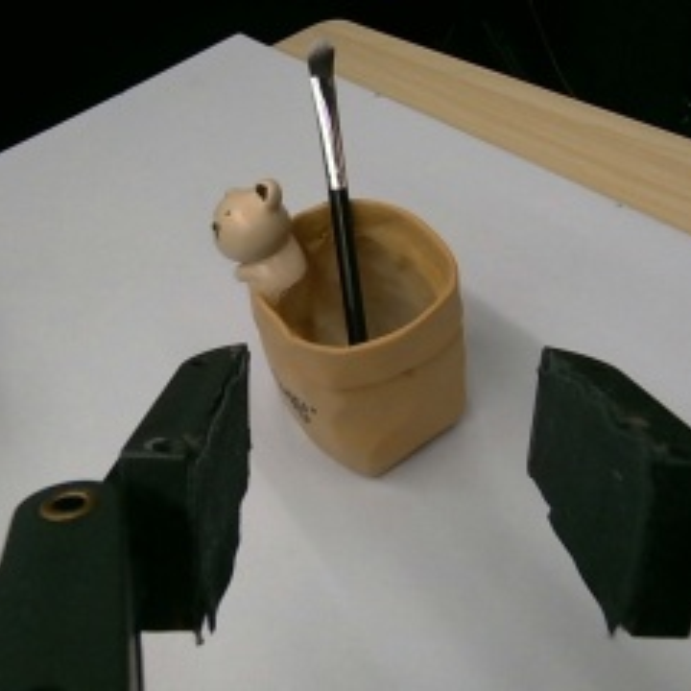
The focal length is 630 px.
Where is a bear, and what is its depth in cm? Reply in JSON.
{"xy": [251, 223], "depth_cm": 20.3}
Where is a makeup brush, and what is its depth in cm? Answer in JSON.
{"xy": [341, 223], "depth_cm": 22.6}
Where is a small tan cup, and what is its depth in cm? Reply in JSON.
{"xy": [375, 393], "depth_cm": 20.3}
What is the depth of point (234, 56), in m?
0.543
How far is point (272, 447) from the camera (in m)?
0.263
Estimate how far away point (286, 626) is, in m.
0.213
